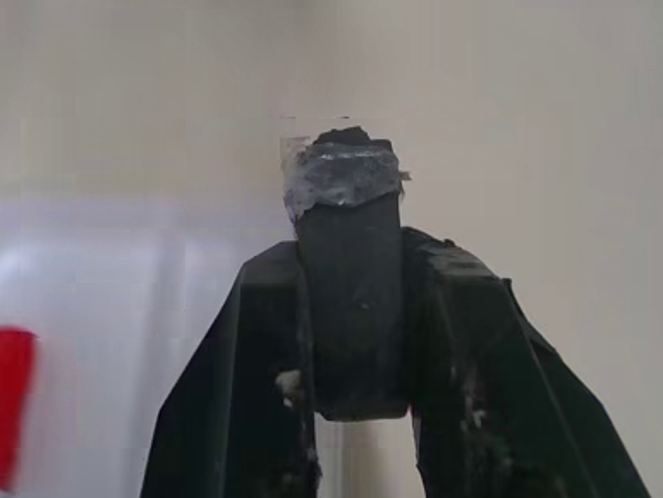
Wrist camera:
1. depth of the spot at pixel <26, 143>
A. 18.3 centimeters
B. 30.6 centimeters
A
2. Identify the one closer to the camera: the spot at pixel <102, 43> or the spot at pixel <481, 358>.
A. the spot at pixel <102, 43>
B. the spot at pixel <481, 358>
B
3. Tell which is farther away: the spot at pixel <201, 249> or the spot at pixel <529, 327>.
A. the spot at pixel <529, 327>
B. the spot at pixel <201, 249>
B
